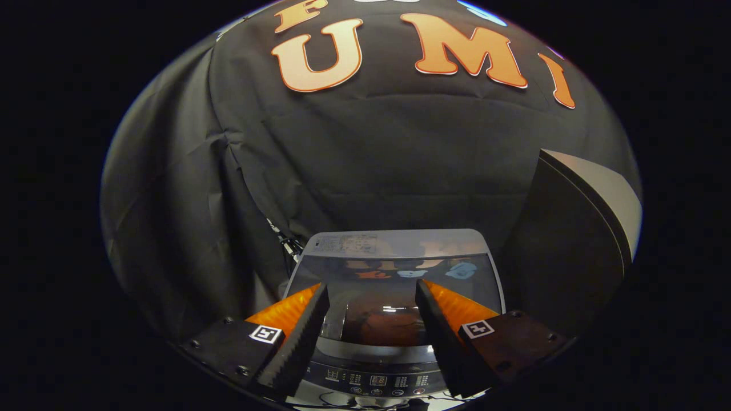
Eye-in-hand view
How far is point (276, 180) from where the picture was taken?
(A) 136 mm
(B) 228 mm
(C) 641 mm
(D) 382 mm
(C)

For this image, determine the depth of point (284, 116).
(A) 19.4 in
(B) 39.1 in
(A)

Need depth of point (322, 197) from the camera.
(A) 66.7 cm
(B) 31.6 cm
(A)

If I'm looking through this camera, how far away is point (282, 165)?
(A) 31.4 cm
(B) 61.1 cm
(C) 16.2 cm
(B)

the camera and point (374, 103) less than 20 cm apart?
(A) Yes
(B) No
(B)

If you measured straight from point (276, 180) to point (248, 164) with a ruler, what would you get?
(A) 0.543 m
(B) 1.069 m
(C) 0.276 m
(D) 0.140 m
(D)

